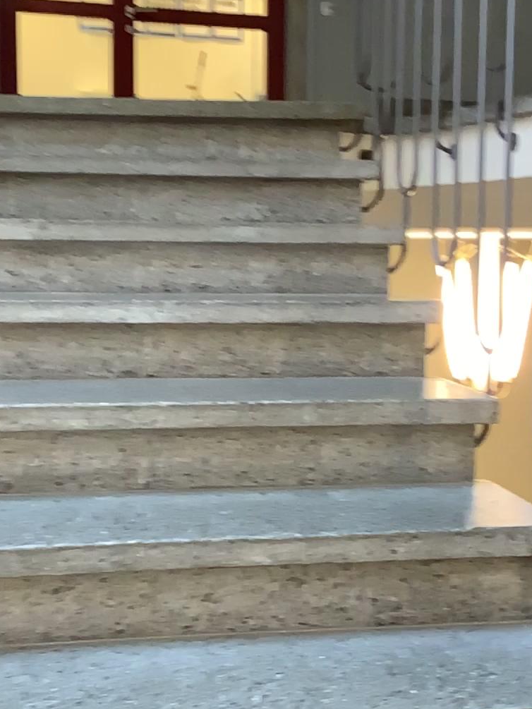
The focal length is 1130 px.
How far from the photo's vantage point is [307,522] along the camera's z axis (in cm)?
190

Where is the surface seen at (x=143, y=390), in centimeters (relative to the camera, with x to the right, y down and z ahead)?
(-23, 7, 212)

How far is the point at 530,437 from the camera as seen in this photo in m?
2.00

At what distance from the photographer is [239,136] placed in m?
3.07

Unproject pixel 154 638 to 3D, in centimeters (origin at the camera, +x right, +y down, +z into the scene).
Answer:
(-17, 43, 174)

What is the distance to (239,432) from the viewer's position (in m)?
2.05

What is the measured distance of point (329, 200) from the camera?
2834 millimetres

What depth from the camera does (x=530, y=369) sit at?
2036 mm

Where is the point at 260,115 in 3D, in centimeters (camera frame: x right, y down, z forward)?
(-2, -68, 321)

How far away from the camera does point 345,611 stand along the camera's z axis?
181cm

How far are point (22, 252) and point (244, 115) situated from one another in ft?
3.13

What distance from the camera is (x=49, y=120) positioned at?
3.09 m

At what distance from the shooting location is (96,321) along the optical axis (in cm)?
231
